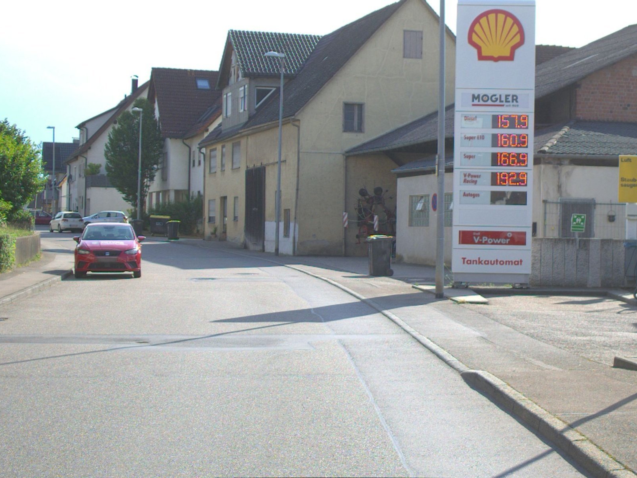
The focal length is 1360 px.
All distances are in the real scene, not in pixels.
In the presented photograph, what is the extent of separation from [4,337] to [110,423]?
8903 millimetres

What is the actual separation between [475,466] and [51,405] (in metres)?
4.37

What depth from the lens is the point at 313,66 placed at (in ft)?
219

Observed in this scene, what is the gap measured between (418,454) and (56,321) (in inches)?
518

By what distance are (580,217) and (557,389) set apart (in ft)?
80.4

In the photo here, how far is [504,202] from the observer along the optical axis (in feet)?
95.6

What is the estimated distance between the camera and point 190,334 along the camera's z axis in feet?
62.2

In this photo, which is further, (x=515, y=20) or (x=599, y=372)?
(x=515, y=20)

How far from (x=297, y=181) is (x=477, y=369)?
44.8m

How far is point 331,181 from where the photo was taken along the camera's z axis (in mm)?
56327

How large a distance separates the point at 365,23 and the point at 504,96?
37.3 m

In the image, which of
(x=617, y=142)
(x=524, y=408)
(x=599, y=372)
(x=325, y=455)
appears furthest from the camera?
(x=617, y=142)

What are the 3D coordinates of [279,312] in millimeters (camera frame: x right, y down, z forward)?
(-665, 1231, 23156)

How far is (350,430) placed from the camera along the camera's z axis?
1016cm

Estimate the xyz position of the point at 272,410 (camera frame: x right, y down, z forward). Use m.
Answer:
(-0.37, 1.39, 11.11)

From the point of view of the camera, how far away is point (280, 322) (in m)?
21.0

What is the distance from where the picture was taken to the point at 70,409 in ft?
36.8

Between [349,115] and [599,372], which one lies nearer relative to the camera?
[599,372]

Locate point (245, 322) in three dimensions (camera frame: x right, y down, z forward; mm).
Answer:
(-1131, 1278, 21117)

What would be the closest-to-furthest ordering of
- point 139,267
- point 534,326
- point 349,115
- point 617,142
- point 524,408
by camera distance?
point 524,408 → point 534,326 → point 139,267 → point 617,142 → point 349,115

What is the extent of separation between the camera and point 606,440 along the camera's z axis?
8890mm

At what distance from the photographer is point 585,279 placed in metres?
29.8
